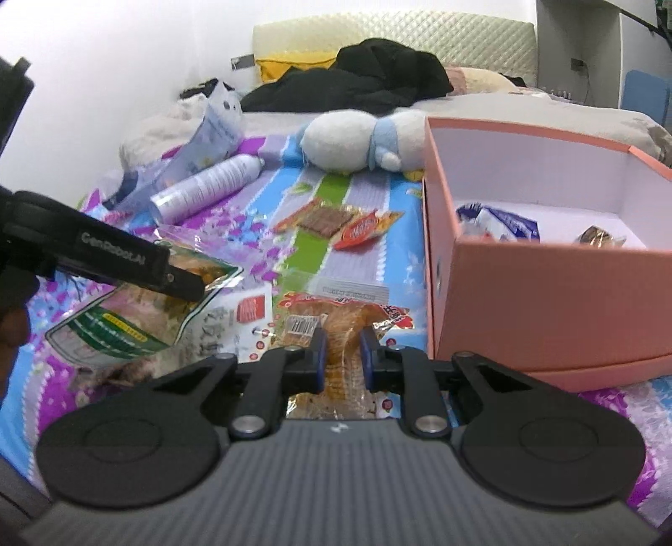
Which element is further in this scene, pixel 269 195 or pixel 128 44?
pixel 128 44

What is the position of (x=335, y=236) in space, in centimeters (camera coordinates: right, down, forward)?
(-0.7, -2.7, 35.3)

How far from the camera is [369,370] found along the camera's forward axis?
9.3 cm

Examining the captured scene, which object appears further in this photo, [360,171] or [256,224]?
[360,171]

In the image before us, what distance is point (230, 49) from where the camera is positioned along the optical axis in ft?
5.43

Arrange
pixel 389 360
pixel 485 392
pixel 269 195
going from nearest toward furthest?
pixel 485 392, pixel 389 360, pixel 269 195

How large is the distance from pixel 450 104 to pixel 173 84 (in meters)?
1.67

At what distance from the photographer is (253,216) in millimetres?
418

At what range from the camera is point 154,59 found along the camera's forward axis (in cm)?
125.5

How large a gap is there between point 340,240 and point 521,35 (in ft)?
6.60

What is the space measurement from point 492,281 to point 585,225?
1.116 ft

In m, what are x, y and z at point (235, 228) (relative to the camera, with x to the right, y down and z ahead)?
(-0.140, -0.041, 0.394)

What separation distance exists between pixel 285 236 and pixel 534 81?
2023mm

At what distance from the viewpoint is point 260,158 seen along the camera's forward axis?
545 mm

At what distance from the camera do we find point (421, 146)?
1.372ft

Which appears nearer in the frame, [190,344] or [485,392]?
[485,392]

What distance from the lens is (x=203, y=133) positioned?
1.430 ft

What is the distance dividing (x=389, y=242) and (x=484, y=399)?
0.882 feet

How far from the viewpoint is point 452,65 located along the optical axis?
150.6 centimetres

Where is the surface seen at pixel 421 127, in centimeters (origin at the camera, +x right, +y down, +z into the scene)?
(11.6, -19.3, 41.4)

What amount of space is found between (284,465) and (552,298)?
13.2 cm

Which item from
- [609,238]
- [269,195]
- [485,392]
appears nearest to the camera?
[485,392]

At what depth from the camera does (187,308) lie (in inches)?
6.91
